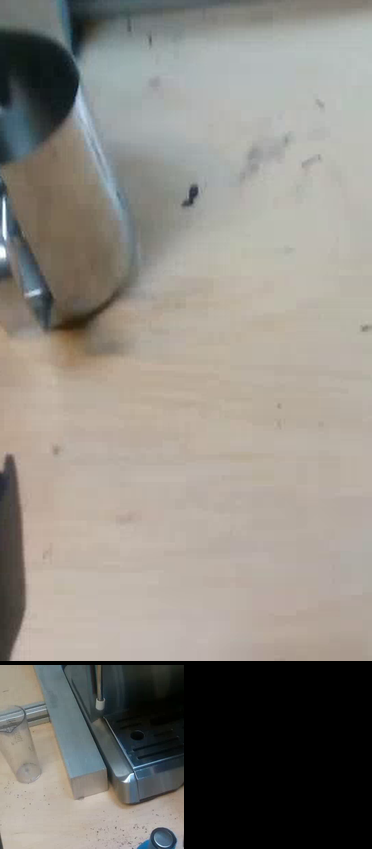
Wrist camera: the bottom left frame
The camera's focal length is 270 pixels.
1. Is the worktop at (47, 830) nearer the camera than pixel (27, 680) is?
yep
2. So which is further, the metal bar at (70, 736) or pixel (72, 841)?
the metal bar at (70, 736)
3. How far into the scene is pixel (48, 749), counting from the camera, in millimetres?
That's 466 millimetres.
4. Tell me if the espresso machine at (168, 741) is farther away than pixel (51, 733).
nope
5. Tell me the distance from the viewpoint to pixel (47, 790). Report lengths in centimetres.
Depth: 40.7 centimetres.
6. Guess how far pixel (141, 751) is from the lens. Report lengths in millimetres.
It's roughly 367 millimetres from the lens.
